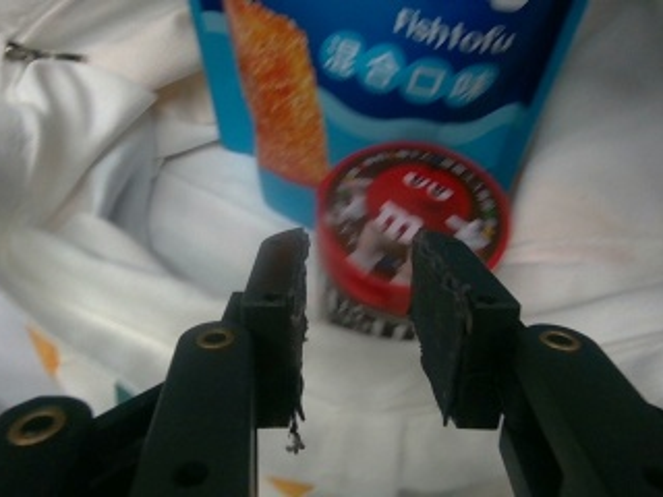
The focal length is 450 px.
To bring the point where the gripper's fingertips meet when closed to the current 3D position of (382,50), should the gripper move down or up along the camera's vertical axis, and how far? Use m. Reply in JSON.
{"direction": "up", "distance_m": 0.072}

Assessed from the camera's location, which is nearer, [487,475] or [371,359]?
[487,475]

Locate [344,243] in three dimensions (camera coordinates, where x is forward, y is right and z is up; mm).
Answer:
(143, 4, 2)

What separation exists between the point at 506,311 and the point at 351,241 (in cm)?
7.4

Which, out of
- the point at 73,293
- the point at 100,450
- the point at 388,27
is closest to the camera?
the point at 100,450

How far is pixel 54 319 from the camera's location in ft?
0.54

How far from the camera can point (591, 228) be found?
160mm

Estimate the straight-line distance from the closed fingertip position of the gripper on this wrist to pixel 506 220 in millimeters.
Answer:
66

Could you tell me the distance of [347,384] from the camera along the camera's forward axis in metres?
0.17

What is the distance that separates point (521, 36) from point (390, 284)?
83 mm

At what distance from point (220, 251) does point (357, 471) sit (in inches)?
4.83

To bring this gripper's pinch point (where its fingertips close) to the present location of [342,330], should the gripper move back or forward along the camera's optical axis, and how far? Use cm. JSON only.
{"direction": "forward", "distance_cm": 5.9}

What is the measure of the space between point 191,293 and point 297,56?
98 millimetres

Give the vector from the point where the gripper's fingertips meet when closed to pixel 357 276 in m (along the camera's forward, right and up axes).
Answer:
(0.025, 0.003, -0.002)

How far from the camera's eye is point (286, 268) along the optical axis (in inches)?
3.53

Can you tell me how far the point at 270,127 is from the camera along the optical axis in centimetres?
20.0

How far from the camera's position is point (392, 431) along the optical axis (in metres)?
0.16

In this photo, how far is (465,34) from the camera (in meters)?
0.14

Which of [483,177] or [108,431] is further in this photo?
[483,177]

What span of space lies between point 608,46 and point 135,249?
20.6 cm

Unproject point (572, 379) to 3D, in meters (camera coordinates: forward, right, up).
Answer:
(0.062, 0.032, -0.018)

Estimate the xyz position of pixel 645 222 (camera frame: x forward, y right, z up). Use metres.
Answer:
(0.154, 0.105, 0.009)

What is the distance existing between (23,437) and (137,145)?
193 mm

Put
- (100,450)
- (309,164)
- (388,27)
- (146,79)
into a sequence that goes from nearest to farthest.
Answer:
(100,450) → (388,27) → (309,164) → (146,79)

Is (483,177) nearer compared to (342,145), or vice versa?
(483,177)

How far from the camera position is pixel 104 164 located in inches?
7.95

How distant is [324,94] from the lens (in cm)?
16.9
